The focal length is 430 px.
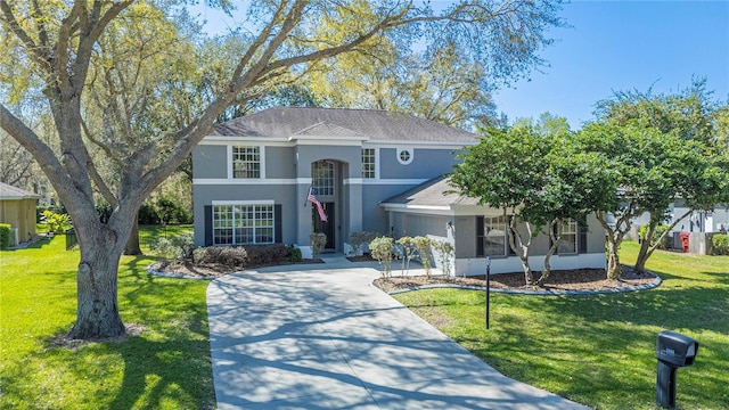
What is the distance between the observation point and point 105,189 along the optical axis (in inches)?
610

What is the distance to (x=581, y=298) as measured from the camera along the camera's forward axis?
10984 mm

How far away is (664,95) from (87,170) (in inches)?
1102

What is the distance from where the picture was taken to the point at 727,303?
417 inches

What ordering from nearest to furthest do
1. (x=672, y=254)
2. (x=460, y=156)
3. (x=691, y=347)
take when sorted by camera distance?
(x=691, y=347), (x=460, y=156), (x=672, y=254)

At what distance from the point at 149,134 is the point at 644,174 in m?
23.0

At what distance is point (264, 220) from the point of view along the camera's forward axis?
59.0 feet

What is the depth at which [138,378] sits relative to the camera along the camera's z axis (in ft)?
19.9

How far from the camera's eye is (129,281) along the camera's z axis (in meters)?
13.1

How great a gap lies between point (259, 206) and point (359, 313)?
31.7ft

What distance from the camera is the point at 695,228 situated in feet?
68.8

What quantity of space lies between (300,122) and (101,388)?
601 inches

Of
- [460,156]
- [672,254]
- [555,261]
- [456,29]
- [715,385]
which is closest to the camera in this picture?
[715,385]

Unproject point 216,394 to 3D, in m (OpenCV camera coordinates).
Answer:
(-1.92, 2.46, 5.64)

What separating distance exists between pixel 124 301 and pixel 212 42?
620 inches

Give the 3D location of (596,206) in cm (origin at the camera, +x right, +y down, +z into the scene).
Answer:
(568, 4, 1065)

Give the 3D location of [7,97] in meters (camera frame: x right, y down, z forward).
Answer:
(-9.45, -2.85, 11.50)

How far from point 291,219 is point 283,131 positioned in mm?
3775

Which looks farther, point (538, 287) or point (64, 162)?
point (538, 287)

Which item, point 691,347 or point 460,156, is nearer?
point 691,347

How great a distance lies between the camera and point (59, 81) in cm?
770

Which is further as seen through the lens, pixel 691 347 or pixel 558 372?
pixel 558 372

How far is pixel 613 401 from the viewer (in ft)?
17.6
